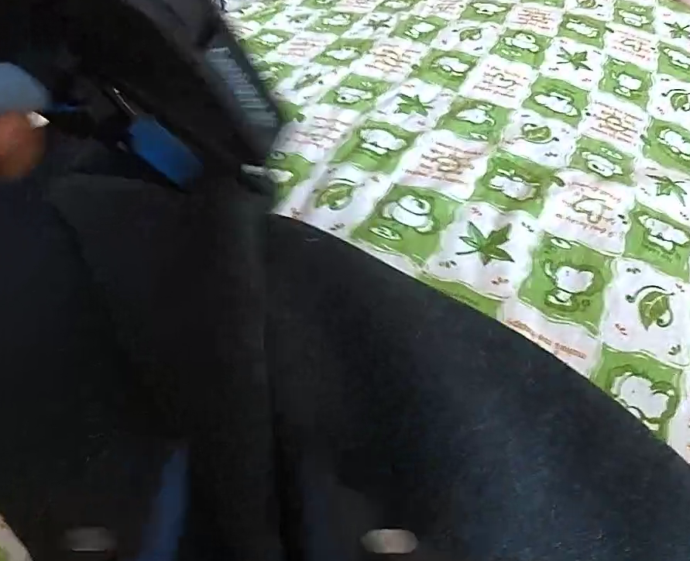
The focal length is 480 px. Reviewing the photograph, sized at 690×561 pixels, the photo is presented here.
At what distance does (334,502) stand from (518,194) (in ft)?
0.57

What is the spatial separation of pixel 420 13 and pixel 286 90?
5.52 inches

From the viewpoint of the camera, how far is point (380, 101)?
0.915 feet

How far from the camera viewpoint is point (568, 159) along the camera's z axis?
0.23 m

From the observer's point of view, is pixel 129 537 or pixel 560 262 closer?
pixel 129 537

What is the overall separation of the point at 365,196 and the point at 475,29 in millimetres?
191

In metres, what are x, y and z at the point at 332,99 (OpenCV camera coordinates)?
(-0.004, -0.115, 0.289)

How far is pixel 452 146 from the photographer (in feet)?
0.80

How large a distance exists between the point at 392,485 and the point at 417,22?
33.5 cm

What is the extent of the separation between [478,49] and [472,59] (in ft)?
0.04

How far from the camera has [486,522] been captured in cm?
11.0

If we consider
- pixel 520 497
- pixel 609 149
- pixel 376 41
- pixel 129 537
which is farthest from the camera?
pixel 376 41

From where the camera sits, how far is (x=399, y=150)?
0.812 ft

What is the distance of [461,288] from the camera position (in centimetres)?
18.9

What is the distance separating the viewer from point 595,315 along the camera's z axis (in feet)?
0.56

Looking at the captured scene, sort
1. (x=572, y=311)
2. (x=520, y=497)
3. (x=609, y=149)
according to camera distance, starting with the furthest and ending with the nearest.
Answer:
(x=609, y=149) > (x=572, y=311) > (x=520, y=497)

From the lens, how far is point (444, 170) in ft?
0.77

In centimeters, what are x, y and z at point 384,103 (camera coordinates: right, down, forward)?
(2.8, -10.7, 27.7)

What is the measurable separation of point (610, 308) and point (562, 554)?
10.2 cm

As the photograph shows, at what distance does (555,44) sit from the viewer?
0.944 ft

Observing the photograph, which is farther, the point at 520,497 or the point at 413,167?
the point at 413,167

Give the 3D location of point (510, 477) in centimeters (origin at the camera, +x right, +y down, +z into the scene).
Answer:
(4.8, 5.1, 11.7)

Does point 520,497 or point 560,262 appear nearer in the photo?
point 520,497
